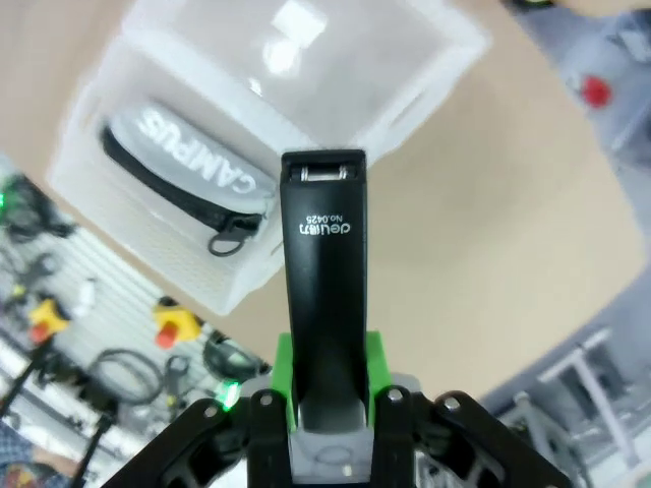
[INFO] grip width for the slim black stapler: 2.6 centimetres
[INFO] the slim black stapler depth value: 11.6 centimetres
